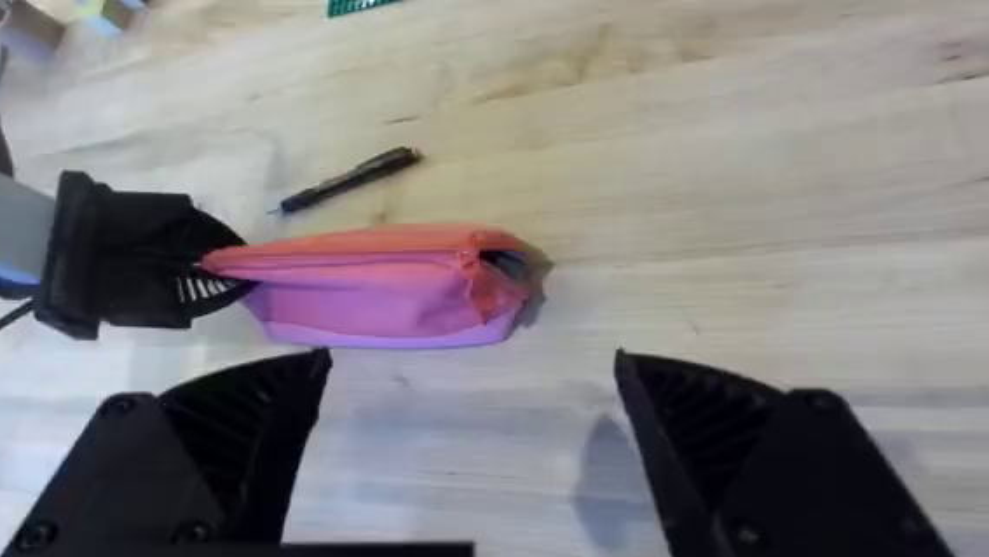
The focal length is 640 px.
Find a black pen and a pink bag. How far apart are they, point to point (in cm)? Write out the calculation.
Black pen: pixel (395, 159), depth ≈ 49.9 cm
Pink bag: pixel (395, 285), depth ≈ 39.0 cm
Offset across the image ≈ 10.2 cm
Depth offset = 49.9 − 39.0 = 10.9 cm
Distance = √(offset across the image² + depth offset²) = √(10.2² + 10.9²) = 14.9 cm
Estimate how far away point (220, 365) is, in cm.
53.7
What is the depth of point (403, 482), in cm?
43.9
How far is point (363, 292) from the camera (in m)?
0.407
